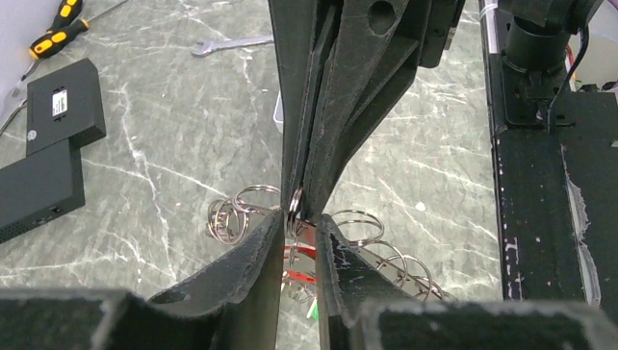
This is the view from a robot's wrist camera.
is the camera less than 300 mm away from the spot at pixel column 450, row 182 No
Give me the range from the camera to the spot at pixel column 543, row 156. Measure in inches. 16.5 in
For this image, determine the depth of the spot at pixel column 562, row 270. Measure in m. 0.359 m
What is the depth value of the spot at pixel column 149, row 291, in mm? 436 mm
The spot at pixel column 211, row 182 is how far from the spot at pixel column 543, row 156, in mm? 366 mm
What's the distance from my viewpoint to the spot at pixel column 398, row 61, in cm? 15.2 cm
